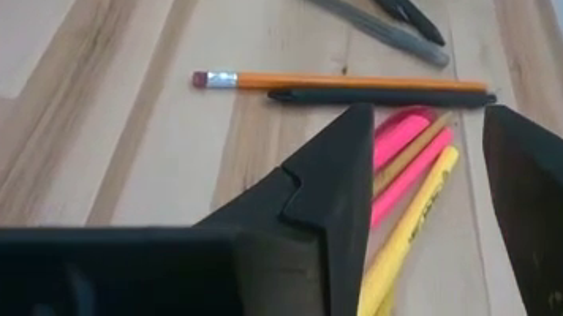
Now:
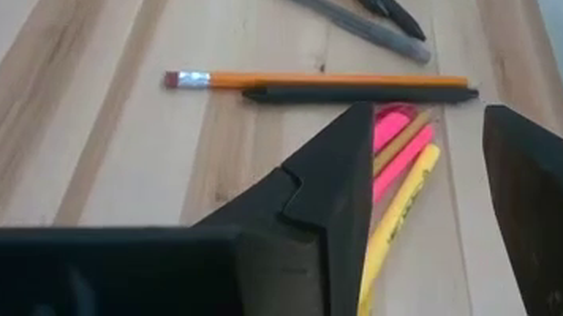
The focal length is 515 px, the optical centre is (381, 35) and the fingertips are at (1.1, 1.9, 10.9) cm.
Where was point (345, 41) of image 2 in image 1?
[366, 45]
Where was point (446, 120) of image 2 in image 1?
[464, 123]
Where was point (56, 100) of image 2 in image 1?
[91, 98]
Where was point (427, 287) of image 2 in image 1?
[446, 286]
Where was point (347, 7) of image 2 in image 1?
[368, 11]
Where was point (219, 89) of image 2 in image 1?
[245, 89]
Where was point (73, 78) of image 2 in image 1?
[107, 77]
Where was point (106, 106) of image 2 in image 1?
[138, 104]
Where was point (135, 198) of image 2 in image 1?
[164, 194]
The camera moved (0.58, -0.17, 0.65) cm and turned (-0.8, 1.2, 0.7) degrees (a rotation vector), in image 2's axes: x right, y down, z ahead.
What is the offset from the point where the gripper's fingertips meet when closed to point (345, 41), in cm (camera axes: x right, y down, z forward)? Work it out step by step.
Match in image 1: (366, 45)
Lens distortion: small
With the camera's turn undone = (366, 45) rotated by (0.8, -1.2, -0.7) degrees = (355, 38)
Parallax in x = 355 - 345 = 10 px
Pixels from centre = 355 - 381 = -26 px
Depth = (focal length × move right - pixels from centre × move ahead) / parallax = (515 × 0.58 - (-26) × 0.65) / 10 = (298.7 - (-16.9)) / 10 = 315.6 / 10 = 31.6 cm
Right of the camera = (x - centre x) × depth / focal length = (345 - 381) × 31.6 / 515 = -2.2 cm
Down from the camera = (y - centre y) × depth / focal length = (41 - 35) × 31.6 / 515 = 0.4 cm
Offset = (right, down, depth) - fingertips = (-2.2, 0.4, 31.6) - (1.1, 1.9, 10.9) = (-3.3, -1.5, 20.7) cm
Between the fingers? no
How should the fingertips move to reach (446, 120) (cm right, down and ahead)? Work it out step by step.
Match in image 1: (464, 123)
Lens distortion: small
With the camera's turn undone = (464, 123) rotated by (0.8, -1.2, -0.7) degrees = (454, 114)
Parallax in x = 454 - 446 = 8 px, too small to triangulate
Depth by eye ≈ 29.9 cm
Right of the camera = (x - centre x) × depth / focal length = (446 - 381) × 29.9 / 515 = 3.8 cm
Down from the camera = (y - centre y) × depth / focal length = (120 - 35) × 29.9 / 515 = 4.9 cm
Offset = (right, down, depth) - fingertips = (3.8, 4.9, 29.9) - (1.1, 1.9, 10.9) = (2.7, 3.0, 19.0) cm
Between the fingers? no
